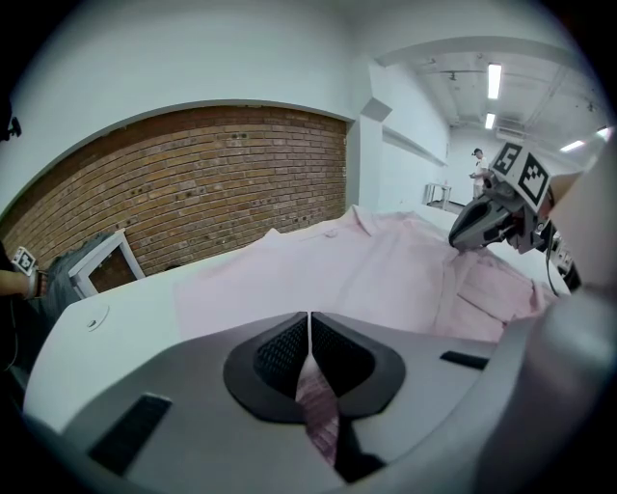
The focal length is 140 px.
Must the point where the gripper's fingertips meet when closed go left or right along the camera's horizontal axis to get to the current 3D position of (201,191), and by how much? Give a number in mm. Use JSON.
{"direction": "left", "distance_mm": 765}

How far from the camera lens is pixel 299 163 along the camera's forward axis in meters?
1.197

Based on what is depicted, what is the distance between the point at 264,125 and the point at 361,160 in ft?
3.186

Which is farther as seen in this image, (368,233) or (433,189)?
(433,189)

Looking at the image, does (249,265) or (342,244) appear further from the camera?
(342,244)

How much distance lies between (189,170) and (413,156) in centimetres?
349.8

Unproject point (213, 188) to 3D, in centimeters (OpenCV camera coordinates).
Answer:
(-68.2, -39.0, 90.2)

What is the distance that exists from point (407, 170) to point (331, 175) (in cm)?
199.6

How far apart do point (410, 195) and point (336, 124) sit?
2.424 meters

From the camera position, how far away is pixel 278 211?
1260 millimetres

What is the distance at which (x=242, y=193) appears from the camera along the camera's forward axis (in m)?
1.035

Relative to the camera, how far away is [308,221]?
1486mm

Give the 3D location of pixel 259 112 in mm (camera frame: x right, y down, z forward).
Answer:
(-369, -989, 851)

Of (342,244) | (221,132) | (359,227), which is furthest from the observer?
(221,132)

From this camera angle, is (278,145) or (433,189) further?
(433,189)

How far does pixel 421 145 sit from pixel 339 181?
7.870ft

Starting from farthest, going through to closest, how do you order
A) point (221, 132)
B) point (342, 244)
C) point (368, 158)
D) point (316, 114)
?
point (368, 158)
point (316, 114)
point (221, 132)
point (342, 244)

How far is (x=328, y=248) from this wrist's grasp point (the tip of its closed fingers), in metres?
0.139

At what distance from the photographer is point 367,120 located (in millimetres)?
1188

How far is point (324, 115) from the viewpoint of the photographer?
1078 mm

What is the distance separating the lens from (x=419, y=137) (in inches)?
79.86

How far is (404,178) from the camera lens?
2.330m

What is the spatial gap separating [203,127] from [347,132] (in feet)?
4.412

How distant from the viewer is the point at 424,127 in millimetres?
2038

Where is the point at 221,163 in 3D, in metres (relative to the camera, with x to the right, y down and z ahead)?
(-0.620, -0.563, 0.868)

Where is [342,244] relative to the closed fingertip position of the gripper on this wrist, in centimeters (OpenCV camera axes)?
(5.2, -5.0, 14.0)
